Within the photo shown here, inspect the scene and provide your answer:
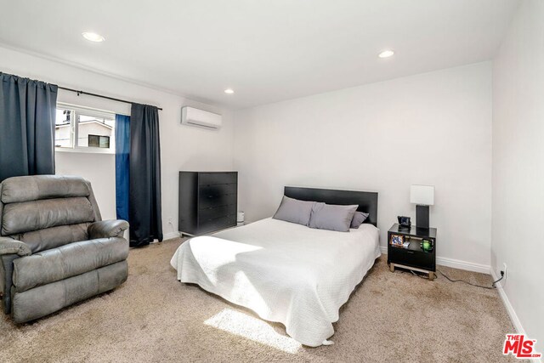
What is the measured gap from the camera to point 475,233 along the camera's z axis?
2930 millimetres

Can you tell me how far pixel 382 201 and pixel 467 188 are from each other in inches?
37.9

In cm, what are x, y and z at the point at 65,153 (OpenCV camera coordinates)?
(-257, -35, 310)

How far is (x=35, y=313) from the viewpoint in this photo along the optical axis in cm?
187

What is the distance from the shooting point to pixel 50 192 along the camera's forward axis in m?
2.47

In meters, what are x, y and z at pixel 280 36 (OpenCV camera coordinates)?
(0.08, -1.36, 2.36)

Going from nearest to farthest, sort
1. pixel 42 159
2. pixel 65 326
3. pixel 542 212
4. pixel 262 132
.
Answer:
1. pixel 542 212
2. pixel 65 326
3. pixel 42 159
4. pixel 262 132

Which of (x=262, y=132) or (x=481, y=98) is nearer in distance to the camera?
(x=481, y=98)

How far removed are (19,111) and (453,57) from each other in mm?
4720

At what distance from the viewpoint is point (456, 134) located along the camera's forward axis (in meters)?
3.00

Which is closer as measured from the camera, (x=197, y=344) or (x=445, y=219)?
(x=197, y=344)

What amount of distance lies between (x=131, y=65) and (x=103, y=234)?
202cm

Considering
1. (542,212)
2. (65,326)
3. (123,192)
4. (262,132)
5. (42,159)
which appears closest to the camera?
(542,212)

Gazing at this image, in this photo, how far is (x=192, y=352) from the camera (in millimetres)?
1630

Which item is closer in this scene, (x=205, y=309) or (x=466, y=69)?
(x=205, y=309)

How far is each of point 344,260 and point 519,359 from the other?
3.97ft

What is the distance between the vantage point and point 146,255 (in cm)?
338

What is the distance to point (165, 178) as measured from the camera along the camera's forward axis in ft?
13.5

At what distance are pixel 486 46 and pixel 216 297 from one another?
11.9 ft

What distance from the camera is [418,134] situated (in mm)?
3240

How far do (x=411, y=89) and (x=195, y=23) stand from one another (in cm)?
274

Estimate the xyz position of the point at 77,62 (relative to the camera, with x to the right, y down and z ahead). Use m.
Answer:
(-2.31, -1.41, 2.97)

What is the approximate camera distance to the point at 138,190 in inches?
143
